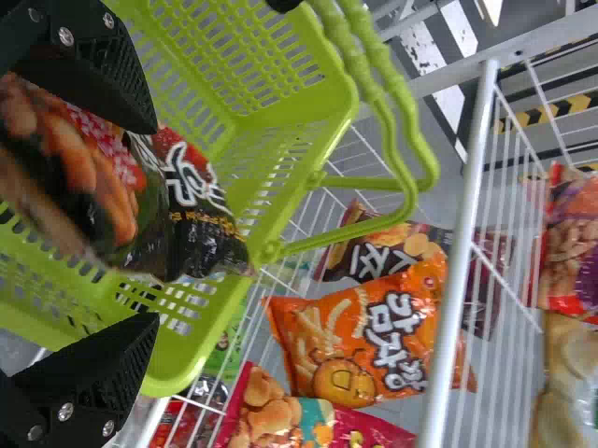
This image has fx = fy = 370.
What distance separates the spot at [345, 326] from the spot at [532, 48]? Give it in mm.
The distance is about 326 mm.
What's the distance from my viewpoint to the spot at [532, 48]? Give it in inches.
Estimated at 11.7 in.
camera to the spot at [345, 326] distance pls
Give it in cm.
About 42.9 cm from the camera.
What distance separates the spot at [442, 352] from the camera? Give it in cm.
I'd say 19.9 cm.
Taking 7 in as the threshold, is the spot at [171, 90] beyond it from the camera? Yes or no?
Yes.
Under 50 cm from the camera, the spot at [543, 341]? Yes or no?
Yes.
